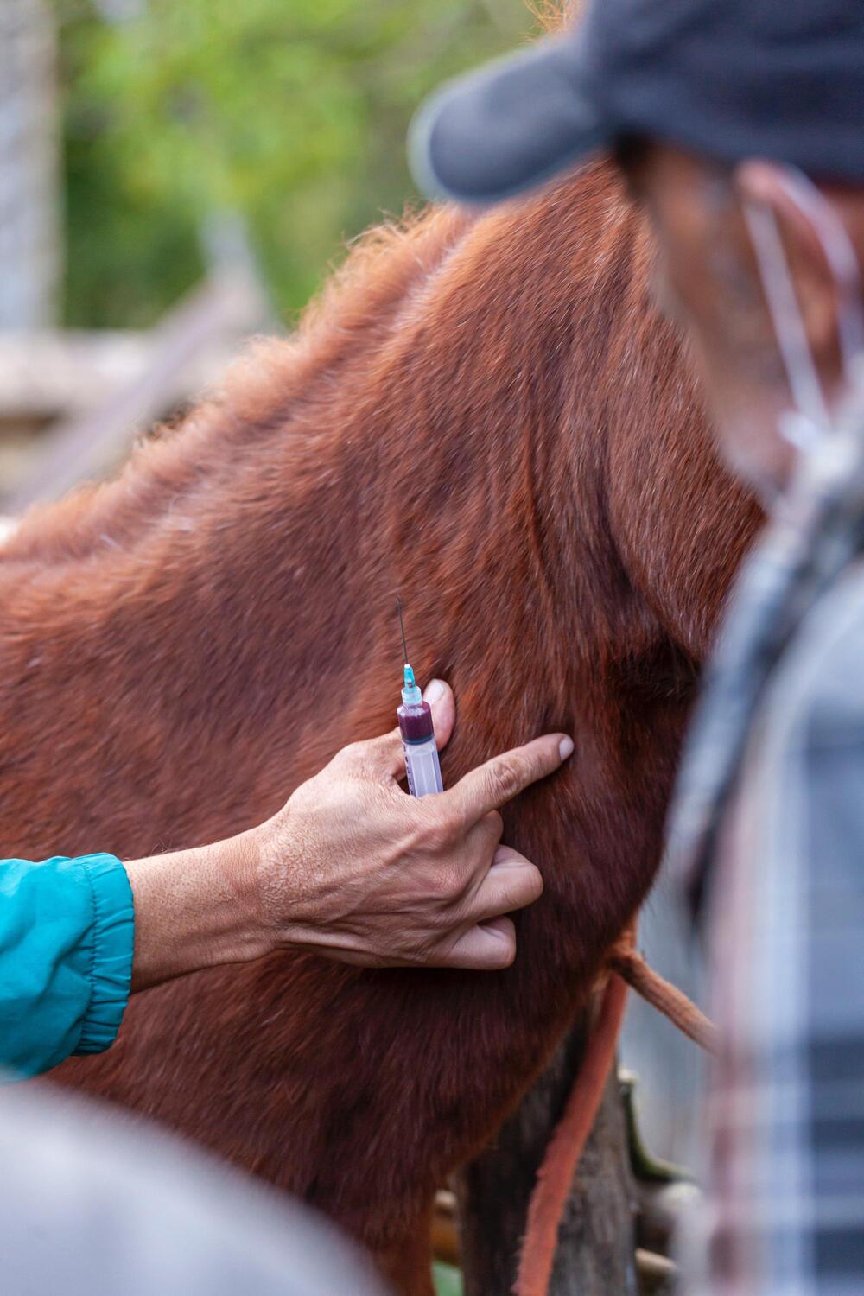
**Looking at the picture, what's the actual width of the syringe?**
About 1.6 centimetres.

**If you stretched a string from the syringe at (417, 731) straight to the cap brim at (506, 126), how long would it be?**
About 36.9 centimetres.

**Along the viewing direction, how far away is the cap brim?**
About 82.7 centimetres.

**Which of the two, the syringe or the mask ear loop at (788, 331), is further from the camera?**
The syringe.

